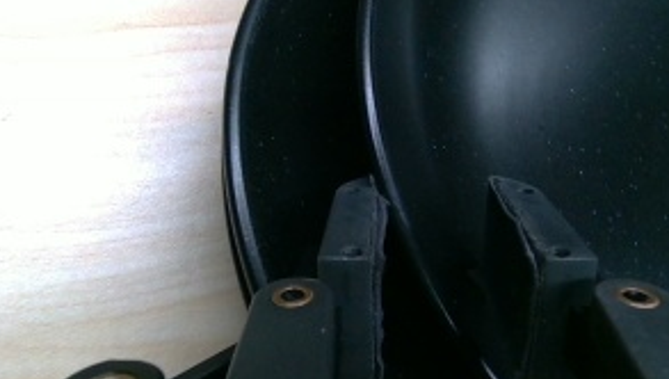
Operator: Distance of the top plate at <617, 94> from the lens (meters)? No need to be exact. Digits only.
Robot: 0.16
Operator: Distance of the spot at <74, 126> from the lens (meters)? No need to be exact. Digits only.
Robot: 0.13
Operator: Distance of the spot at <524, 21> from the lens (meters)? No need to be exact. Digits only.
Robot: 0.16
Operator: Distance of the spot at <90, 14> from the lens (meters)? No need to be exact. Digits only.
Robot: 0.14
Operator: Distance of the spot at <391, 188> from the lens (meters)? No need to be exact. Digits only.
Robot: 0.10
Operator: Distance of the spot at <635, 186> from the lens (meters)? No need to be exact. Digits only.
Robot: 0.15
